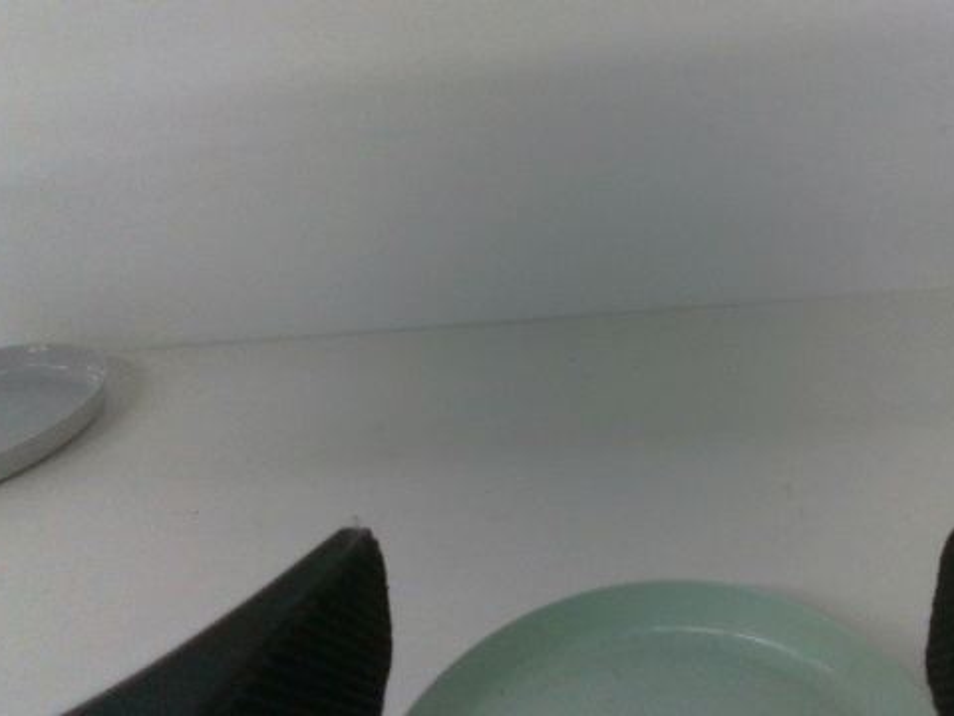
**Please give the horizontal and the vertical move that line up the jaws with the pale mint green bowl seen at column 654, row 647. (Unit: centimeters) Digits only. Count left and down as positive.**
-1.1, 15.4

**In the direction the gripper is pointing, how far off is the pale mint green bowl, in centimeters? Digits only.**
19.2

